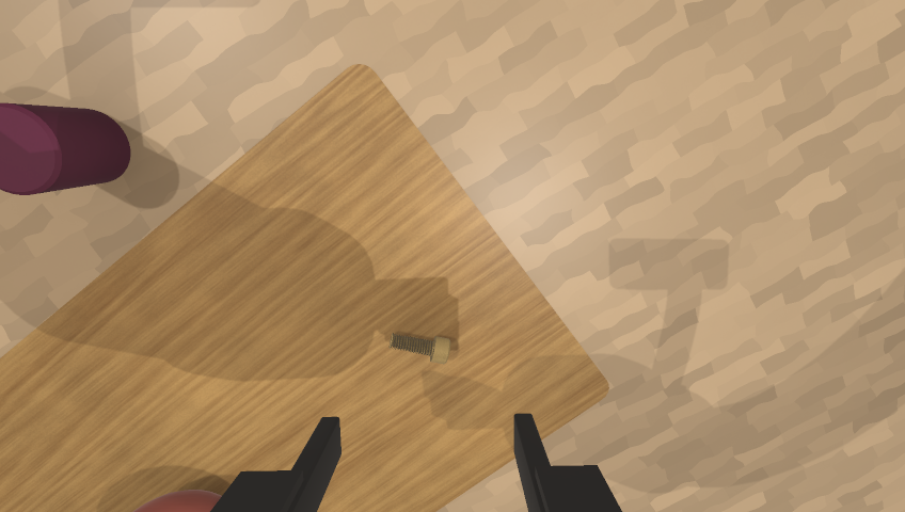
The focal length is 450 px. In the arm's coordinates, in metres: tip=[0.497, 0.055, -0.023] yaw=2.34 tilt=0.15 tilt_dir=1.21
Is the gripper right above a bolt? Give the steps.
Bolt: pixel (424, 347)
Going straight down, the gripper lands at: (425, 349)
Error right in the image ≈ -0.001 m
Error up in the image ≈ 0.001 m
Image right, in the arm's axes = (cos(yaw), sin(yaw)) = (cos(2.34), sin(2.34)) = (-0.696, 0.718)
Image up, in the arm's axes = (-sin(yaw), cos(yaw)) = (-0.718, -0.696)
Move = error right · image right + error up · image up = -0.001 · (-0.696, 0.718) + 0.001 · (-0.718, -0.696) = (0.000, -0.001) m
New position = tip + move = (0.497, 0.055) + (0.000, -0.001) = (0.497, 0.054) m
Length of the move = √(0.000² + (-0.001)²) = 0.001 m
Lined up (within 0.02 m)? 0.001 < 0.02, so yes
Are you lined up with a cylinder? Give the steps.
Cylinder: pixel (59, 148)
Going straight down, the gripper lands at: (425, 349)
Error right in the image ≈ -0.122 m
Error up in the image ≈ 0.097 m
Image right, in the arm's axes = (cos(yaw), sin(yaw)) = (cos(2.34), sin(2.34)) = (-0.696, 0.718)
Image up, in the arm's axes = (-sin(yaw), cos(yaw)) = (-0.718, -0.696)
Move = error right · image right + error up · image up = -0.122 · (-0.696, 0.718) + 0.097 · (-0.718, -0.696) = (0.015, -0.155) m
New position = tip + move = (0.497, 0.055) + (0.015, -0.155) = (0.512, -0.100) m
Length of the move = √(0.015² + (-0.155)²) = 0.156 m
Lined up (within 0.02 m)? 0.156 ≥ 0.02, so no
